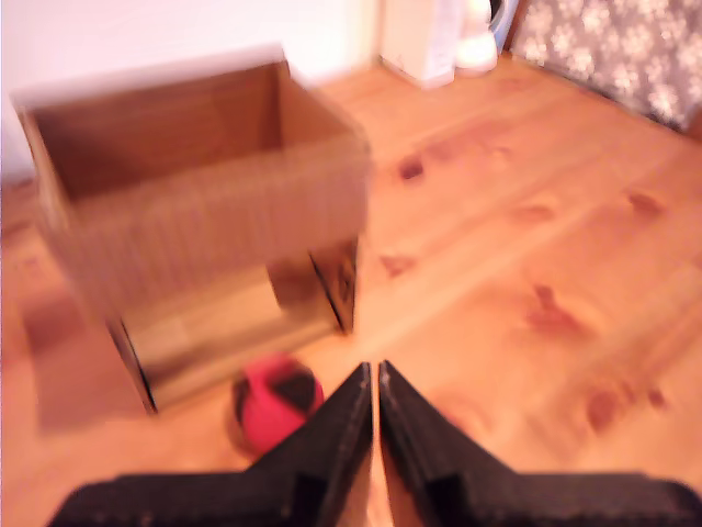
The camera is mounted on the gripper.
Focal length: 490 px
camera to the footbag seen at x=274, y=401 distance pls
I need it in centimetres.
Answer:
29.6
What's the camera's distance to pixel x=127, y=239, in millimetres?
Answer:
225
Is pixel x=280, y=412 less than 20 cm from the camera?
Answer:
Nope.
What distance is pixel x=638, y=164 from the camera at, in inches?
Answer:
21.5
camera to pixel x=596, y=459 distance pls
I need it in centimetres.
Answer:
31.4
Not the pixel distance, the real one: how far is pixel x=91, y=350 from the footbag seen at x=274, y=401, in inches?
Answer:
6.2
